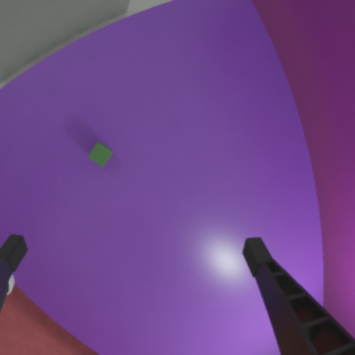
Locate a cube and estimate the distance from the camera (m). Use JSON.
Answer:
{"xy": [100, 154], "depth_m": 0.359}

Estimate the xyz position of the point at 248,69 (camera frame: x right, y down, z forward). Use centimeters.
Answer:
(15.0, -22.0, 44.1)

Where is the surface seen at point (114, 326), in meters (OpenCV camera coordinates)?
(-0.147, 0.364, 0.486)

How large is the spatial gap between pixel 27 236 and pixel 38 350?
0.453 meters

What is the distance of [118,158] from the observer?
0.399 m

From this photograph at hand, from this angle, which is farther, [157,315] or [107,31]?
[157,315]

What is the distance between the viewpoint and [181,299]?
0.526 m

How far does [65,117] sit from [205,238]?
1.209ft

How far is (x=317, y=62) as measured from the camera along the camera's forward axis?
17.46 inches

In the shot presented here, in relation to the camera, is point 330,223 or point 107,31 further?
point 330,223

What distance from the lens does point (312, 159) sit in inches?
25.78

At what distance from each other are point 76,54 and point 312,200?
26.07 inches

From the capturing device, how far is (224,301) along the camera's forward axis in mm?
578

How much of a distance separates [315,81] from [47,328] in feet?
3.583

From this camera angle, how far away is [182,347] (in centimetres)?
58.5

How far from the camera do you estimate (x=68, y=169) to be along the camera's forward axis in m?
0.374

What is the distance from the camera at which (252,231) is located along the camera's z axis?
1.782 ft
